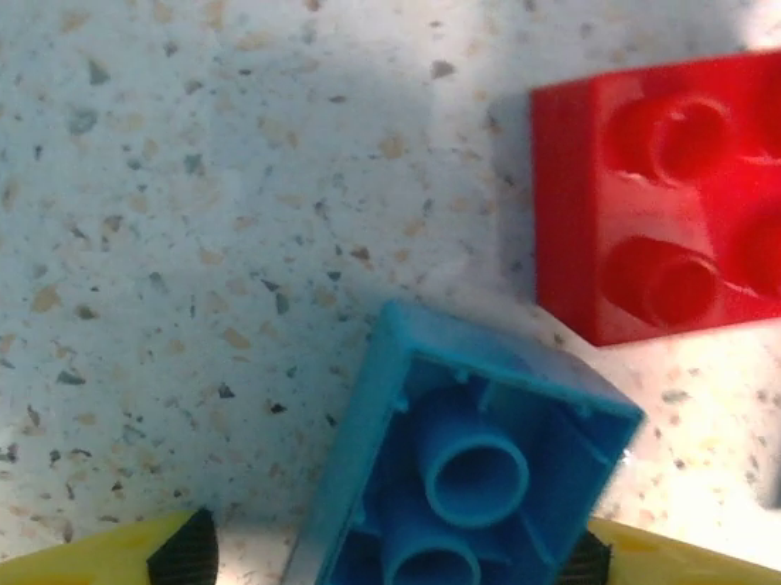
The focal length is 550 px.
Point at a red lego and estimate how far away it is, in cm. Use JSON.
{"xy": [679, 173], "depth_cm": 5.7}
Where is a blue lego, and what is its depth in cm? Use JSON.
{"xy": [481, 439], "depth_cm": 6.8}
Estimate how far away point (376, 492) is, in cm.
8.2
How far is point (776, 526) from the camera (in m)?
0.105
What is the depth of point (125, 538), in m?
0.078
